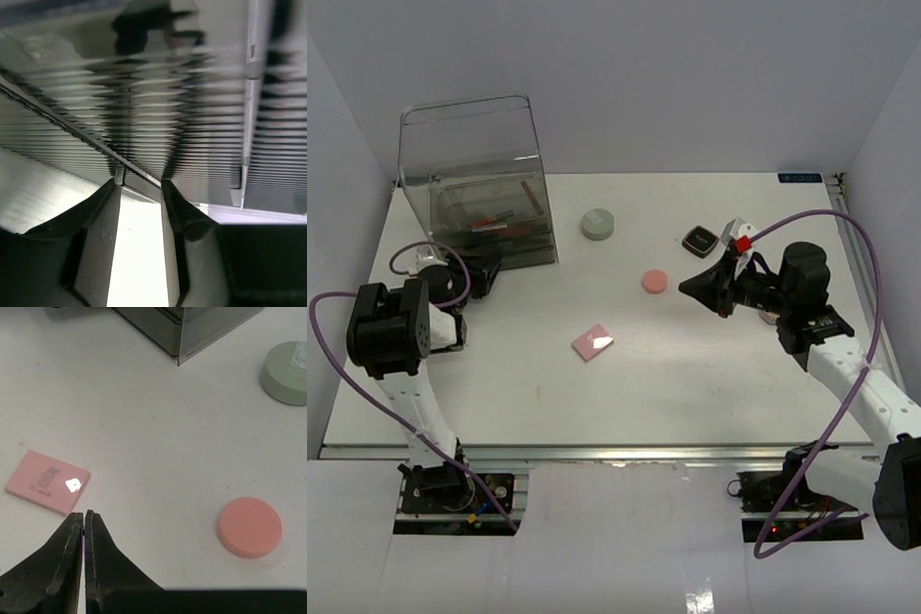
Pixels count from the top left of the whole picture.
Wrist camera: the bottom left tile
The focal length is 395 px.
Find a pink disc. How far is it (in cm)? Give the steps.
Location: (250, 527)
Endpoints: (216, 527), (282, 527)
Apparent span = 282 - 216 = 66 px
Physical span ≈ 5.8 cm
Distance = focal length · physical span / apparent span = 395 · 5.8 / 66 = 34.7 cm
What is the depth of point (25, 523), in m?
0.390
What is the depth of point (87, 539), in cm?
11.4
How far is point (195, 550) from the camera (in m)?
0.362
